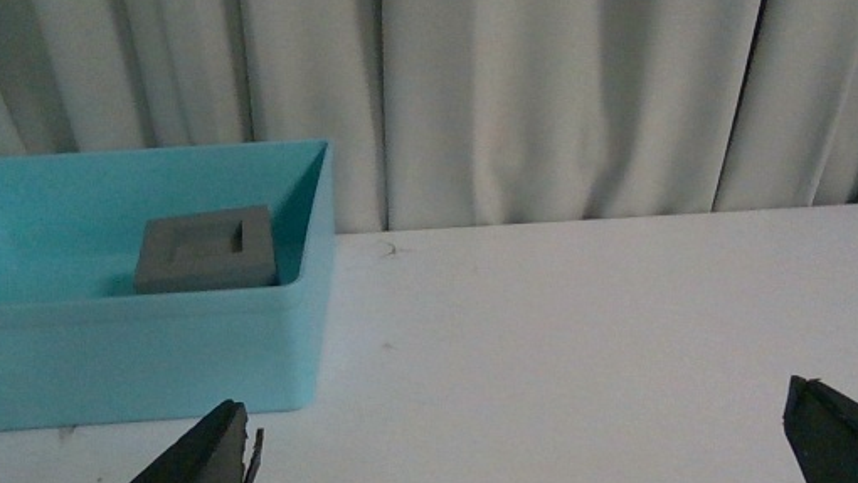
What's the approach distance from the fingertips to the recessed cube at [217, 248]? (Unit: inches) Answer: approximately 13.1 inches
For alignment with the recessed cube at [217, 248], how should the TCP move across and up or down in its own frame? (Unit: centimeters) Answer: left by 16.2 centimeters, down by 16.0 centimeters
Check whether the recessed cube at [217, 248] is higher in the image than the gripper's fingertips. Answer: yes
